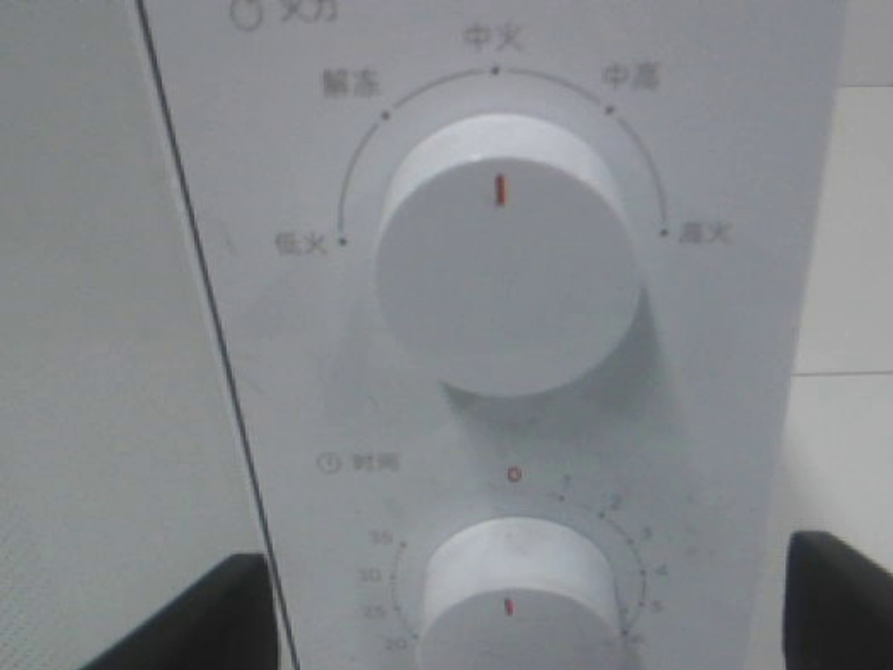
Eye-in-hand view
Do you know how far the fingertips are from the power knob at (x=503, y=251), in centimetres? approx 4.9 centimetres
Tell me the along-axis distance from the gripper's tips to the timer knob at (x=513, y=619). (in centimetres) Roughly 2.0 centimetres ahead of the tips.
